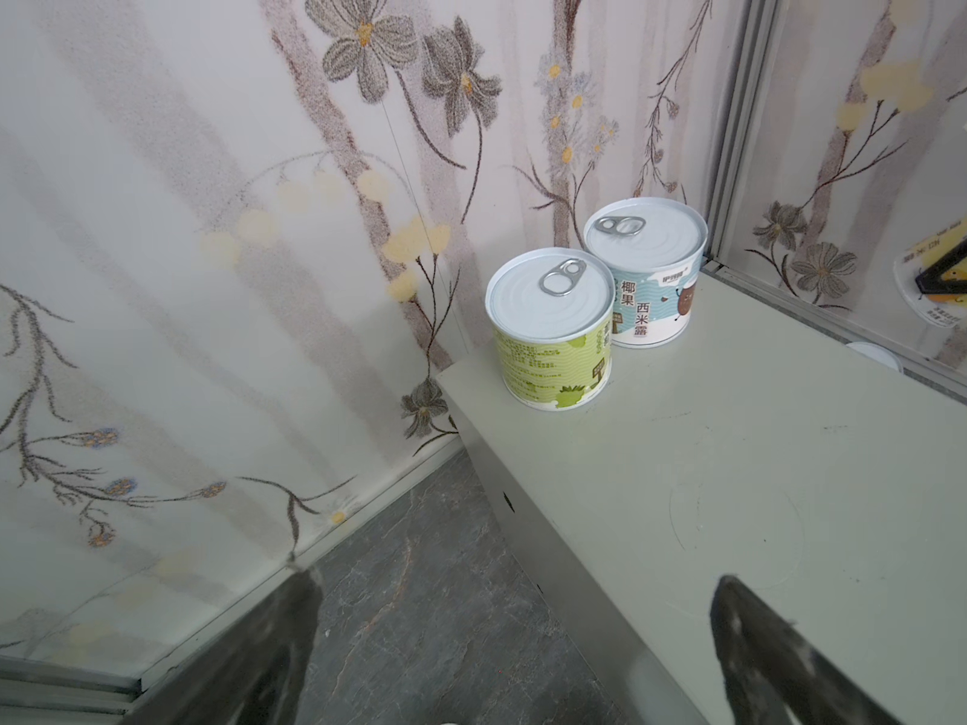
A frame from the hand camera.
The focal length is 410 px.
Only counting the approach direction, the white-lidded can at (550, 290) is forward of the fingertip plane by 6.5 in.
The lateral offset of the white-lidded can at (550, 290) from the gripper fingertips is 1.0 in to the right.
